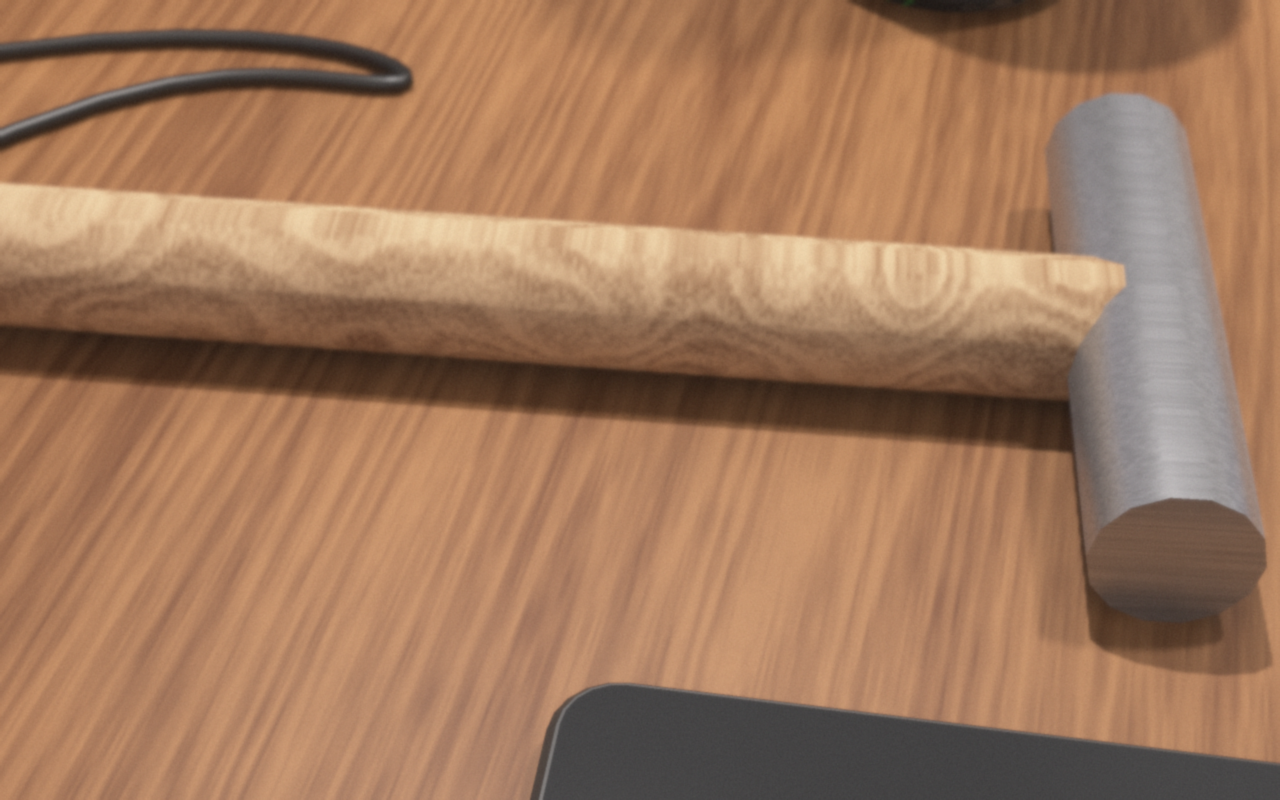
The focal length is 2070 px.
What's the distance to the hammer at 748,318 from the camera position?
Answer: 0.346 m.
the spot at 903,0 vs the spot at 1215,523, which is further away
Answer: The spot at 903,0.
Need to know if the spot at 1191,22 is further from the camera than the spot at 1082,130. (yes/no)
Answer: Yes.
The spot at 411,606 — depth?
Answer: 0.322 m.
